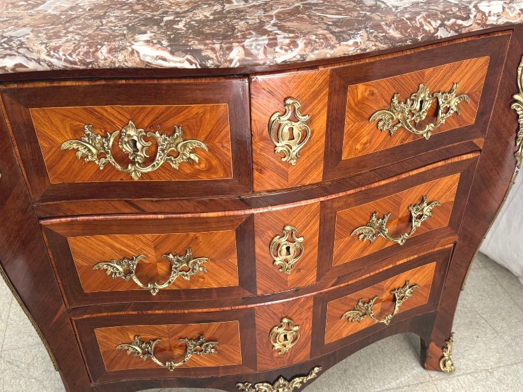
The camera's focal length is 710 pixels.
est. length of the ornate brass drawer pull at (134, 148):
226 millimeters
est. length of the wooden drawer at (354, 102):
423 millimeters
